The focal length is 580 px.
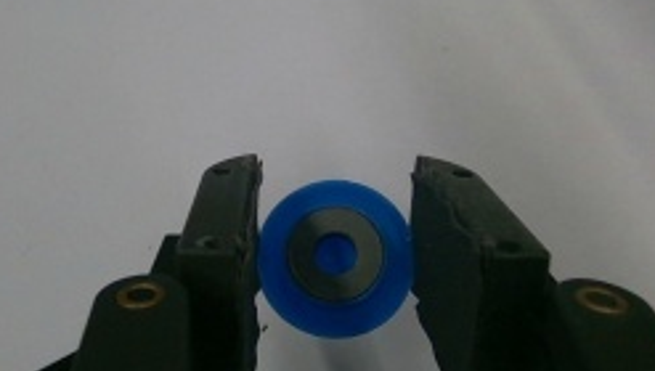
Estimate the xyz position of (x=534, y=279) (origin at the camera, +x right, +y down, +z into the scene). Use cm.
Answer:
(2.4, 1.1, 7.2)

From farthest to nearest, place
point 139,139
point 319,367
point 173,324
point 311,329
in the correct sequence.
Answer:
1. point 139,139
2. point 319,367
3. point 311,329
4. point 173,324

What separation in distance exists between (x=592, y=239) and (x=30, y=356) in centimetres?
14.0

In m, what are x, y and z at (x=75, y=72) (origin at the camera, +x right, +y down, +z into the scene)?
(-0.077, -0.034, 0.169)

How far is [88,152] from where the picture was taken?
158 millimetres

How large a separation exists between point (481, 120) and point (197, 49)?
0.085m

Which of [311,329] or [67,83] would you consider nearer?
[311,329]

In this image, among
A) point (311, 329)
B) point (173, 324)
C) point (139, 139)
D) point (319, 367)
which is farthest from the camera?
point (139, 139)

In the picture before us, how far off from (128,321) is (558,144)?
0.419 ft

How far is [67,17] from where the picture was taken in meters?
0.177

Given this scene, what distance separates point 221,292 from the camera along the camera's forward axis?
0.072 meters

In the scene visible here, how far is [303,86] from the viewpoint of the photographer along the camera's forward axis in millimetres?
165

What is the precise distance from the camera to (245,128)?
0.160 meters

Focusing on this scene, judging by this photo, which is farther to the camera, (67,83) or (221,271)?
(67,83)

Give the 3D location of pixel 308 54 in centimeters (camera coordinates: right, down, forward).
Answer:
(-0.6, -3.9, 16.9)

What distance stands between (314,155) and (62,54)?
0.284 ft

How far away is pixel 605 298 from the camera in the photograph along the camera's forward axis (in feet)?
0.231

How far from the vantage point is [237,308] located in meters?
0.073

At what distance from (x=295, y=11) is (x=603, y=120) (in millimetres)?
92

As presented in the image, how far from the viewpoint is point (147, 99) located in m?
0.165

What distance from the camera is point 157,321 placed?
62mm

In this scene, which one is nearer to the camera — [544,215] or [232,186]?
[232,186]

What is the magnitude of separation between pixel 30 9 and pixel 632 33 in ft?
0.607
